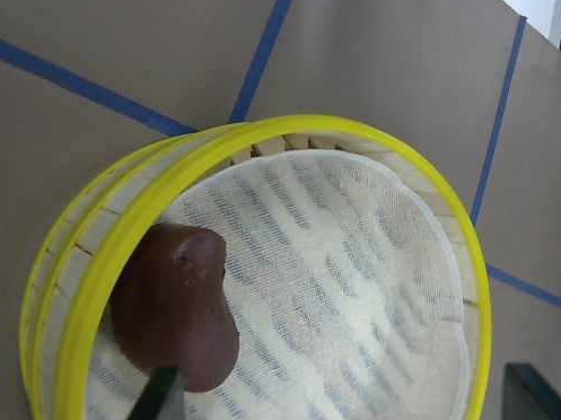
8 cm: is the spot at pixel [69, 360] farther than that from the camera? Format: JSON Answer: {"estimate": true}
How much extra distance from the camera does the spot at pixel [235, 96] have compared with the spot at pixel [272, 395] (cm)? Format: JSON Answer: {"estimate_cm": 7.5}
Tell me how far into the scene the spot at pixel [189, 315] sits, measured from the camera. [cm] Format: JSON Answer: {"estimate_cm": 19.6}
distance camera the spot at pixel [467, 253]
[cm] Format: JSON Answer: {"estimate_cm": 27.8}
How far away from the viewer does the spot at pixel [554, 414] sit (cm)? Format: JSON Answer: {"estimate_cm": 11.7}
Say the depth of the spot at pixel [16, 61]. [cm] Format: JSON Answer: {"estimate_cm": 27.2}
